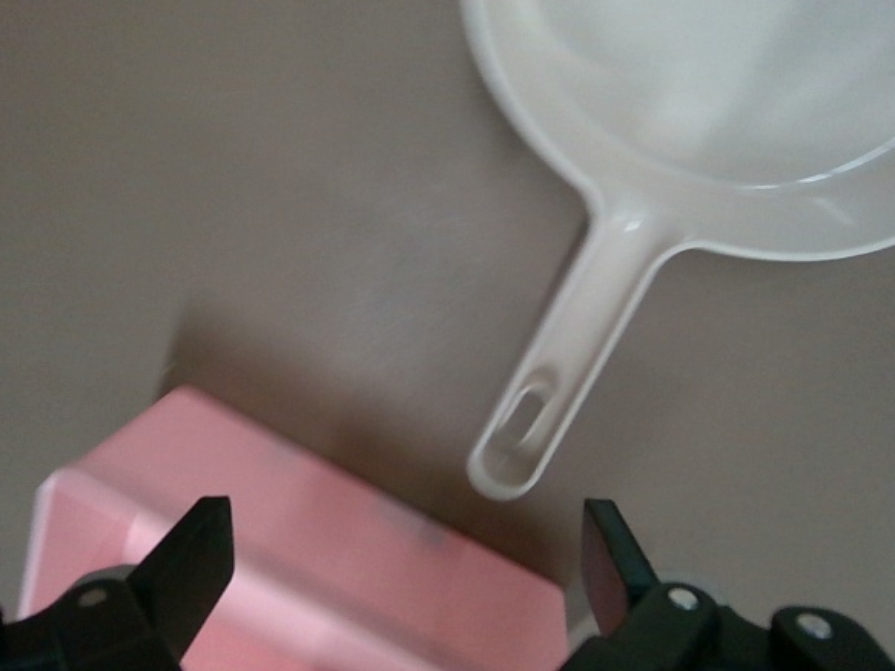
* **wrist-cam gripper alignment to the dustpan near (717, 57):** 124 mm to the right / 160 mm up
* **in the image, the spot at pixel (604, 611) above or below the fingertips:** below
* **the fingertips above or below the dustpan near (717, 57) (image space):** below
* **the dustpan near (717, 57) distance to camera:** 248 mm
